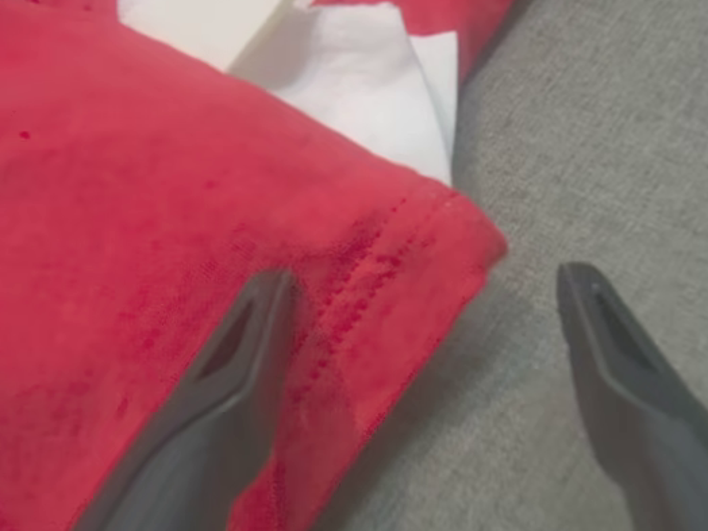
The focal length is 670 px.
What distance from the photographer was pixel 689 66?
140 millimetres

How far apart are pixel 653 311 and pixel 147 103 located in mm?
97

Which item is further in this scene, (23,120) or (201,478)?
(23,120)

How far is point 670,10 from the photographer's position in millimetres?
150

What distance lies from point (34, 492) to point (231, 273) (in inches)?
1.76

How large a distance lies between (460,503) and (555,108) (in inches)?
3.36

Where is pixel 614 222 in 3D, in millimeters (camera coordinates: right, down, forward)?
(52, -8, 128)

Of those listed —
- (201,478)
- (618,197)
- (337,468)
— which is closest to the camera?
(201,478)

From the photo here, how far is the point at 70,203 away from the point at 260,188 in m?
0.032

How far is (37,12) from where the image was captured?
14.6 cm

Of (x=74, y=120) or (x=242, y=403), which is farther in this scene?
(x=74, y=120)

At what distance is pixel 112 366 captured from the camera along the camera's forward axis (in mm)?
110

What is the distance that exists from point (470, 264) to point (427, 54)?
0.190ft

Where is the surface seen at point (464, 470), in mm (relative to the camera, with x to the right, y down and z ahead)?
(19, 34, 115)

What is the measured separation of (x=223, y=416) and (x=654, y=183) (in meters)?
0.096

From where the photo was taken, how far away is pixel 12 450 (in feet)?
0.367

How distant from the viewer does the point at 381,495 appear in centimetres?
11.8

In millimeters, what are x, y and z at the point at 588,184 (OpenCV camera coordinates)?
(49, -16, 134)

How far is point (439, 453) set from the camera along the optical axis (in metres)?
0.118

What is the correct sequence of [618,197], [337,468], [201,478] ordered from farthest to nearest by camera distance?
[618,197] > [337,468] > [201,478]

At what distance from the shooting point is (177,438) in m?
0.077

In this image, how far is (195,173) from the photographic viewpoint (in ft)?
0.368

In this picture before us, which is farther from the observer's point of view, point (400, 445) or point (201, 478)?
point (400, 445)
